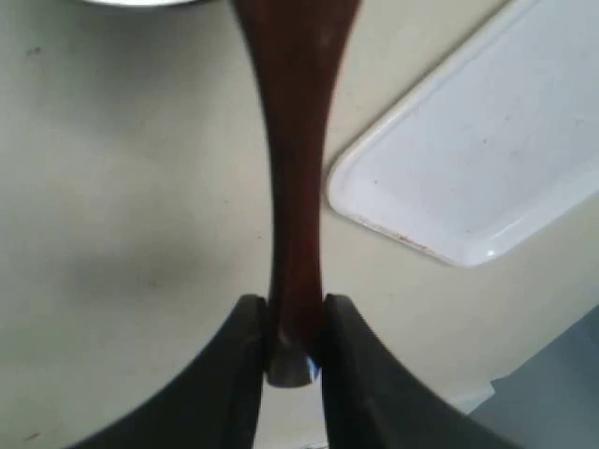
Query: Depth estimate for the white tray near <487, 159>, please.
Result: 25.1cm
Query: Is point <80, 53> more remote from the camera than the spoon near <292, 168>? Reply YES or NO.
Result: YES
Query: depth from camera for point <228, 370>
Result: 8.0cm
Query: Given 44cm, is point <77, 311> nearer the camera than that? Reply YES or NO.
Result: YES
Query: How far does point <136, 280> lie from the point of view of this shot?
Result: 24.4cm
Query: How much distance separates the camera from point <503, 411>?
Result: 104.0cm
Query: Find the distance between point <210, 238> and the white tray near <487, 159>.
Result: 15.4cm
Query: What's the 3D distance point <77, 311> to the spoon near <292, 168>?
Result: 20.9cm
